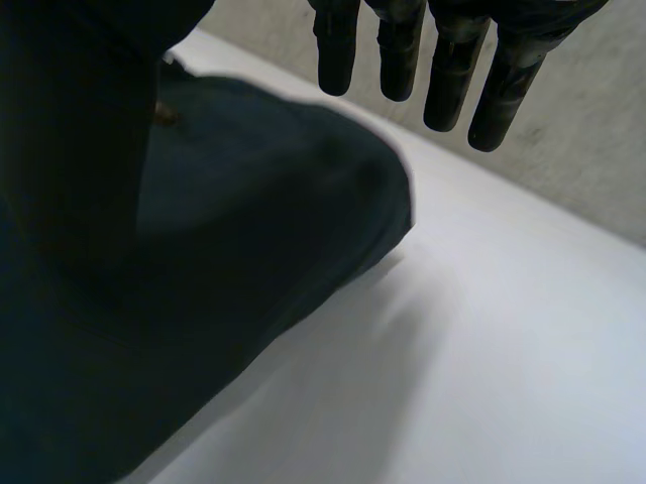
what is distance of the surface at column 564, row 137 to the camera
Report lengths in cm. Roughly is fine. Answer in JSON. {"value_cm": 53}
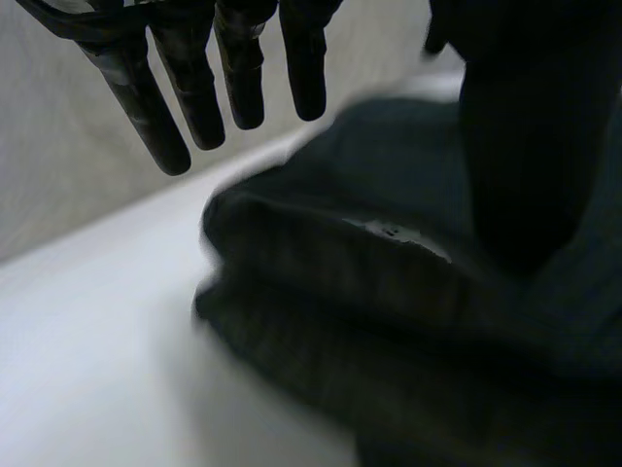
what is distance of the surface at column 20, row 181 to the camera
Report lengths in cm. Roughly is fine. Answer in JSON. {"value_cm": 50}
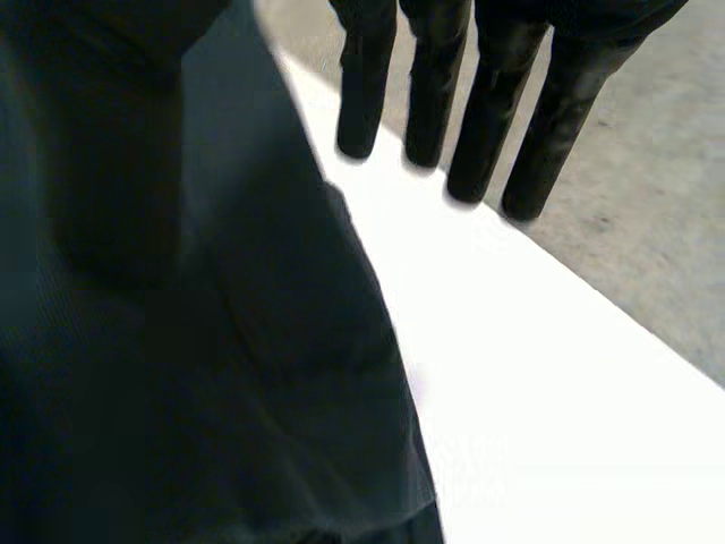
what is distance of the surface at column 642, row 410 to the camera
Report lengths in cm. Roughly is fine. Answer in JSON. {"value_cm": 41}
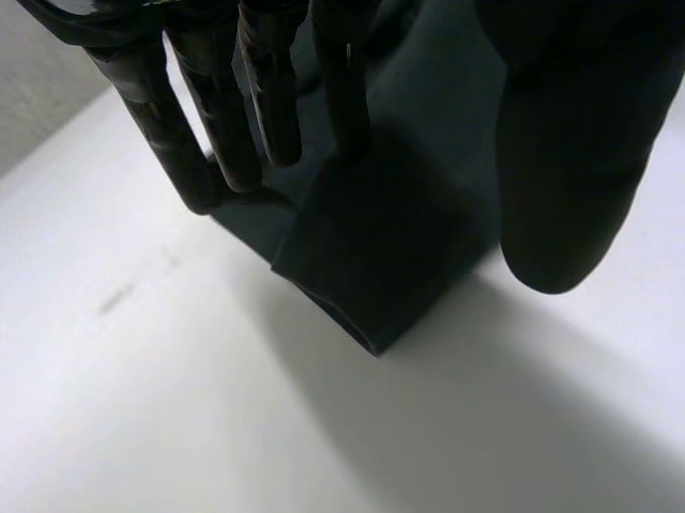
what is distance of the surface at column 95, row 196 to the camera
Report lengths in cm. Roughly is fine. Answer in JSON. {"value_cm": 40}
